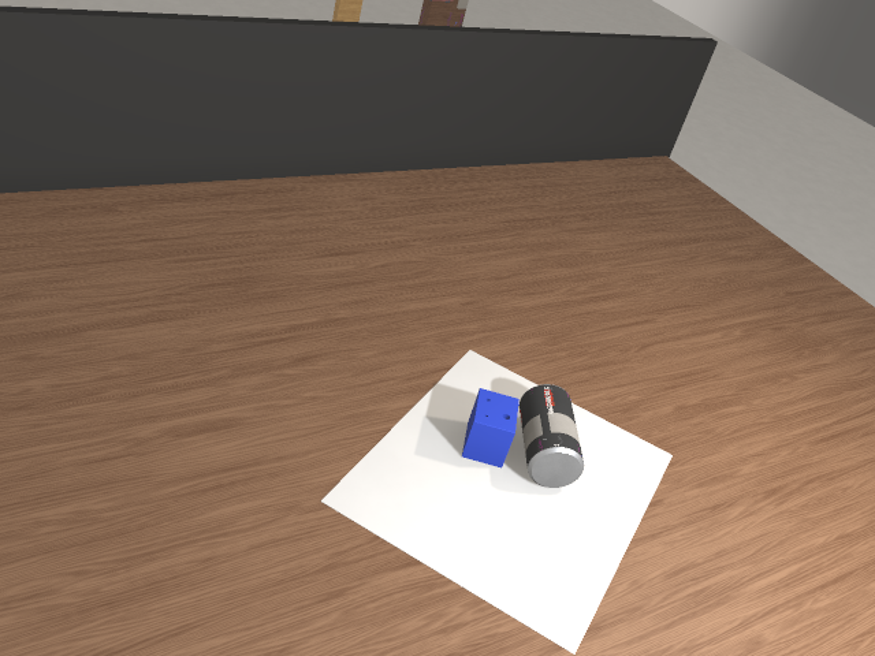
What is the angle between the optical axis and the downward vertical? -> ~55 degrees
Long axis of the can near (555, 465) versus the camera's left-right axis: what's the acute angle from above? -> ~89 degrees
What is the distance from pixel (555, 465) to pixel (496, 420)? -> ~3.4 inches
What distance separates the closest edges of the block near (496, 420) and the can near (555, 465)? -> ~0.4 inches
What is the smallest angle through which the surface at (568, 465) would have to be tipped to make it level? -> ~90 degrees
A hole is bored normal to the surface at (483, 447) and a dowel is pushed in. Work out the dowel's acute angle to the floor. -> ~0 degrees
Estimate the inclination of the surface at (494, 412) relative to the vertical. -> ~90 degrees
